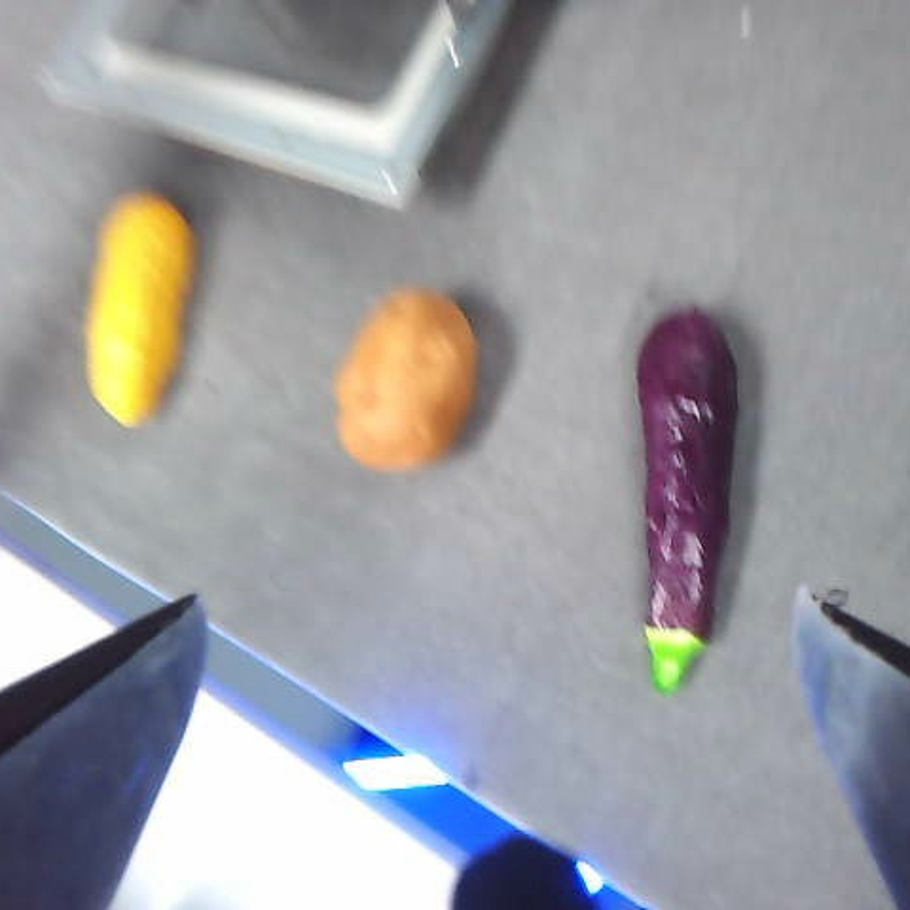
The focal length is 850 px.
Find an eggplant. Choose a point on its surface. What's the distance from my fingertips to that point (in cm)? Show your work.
Where the fingertips would meet: at (511, 617), depth: about 13.4 cm
Eggplant: at (689, 370), depth: about 36.8 cm
Forward = object depth - fingertip depth = 36.8 - 13.4 = 23.4 cm
Right of the fingertips: about 7.6 cm
Down from the fingertips: about -6.1 cm
Total distance = sqrt(forward^2 + right^2 + down^2) = sqrt(23.4^2 + 7.6^2 + (-6.1)^2) = 25.3 cm
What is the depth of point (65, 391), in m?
0.533
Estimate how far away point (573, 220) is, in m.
0.444
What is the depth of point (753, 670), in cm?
37.1
